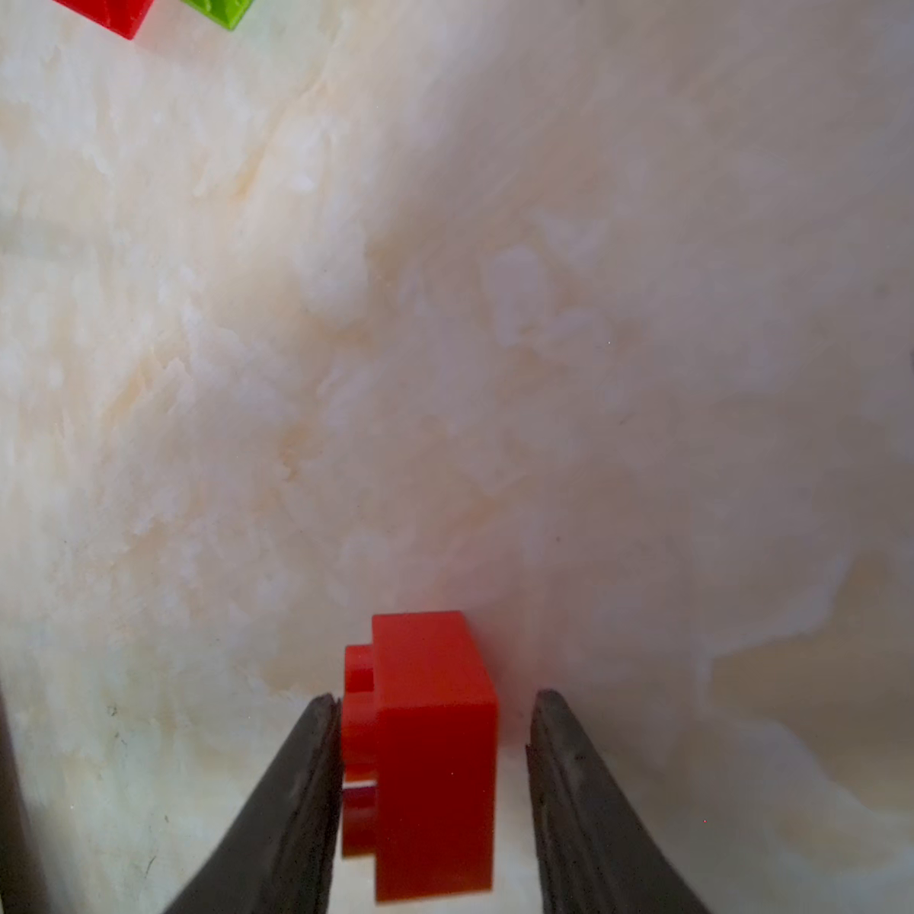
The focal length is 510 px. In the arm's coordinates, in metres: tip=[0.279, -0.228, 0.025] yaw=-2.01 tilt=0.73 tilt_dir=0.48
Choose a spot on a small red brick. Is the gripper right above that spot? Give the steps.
Small red brick: at (428, 752)
Where the gripper would land: (428, 727)
Offset right in the image ≈ 0.008 m
Offset up in the image ≈ 0.005 m (measured in the arm's xy plane; from this camera angle, the point appears below the landing spot)
Image right, in the arm's axes = (cos(yaw), sin(yaw)) = (cos(-2.01), sin(-2.01)) = (-0.425, -0.905)
Image up, in the arm's axes = (-sin(yaw), cos(yaw)) = (0.905, -0.425)
Move = offset right · image right + offset up · image up = 0.008 · (-0.425, -0.905) + 0.005 · (0.905, -0.425) = (0.001, -0.009) m
Goal = tip + move = (0.279, -0.228) + (0.001, -0.009) = (0.280, -0.237) m
Distance to move = √(0.001² + (-0.009)²) = 0.009 m
Lined up (within 0.02 m)? 0.009 < 0.02, so yes
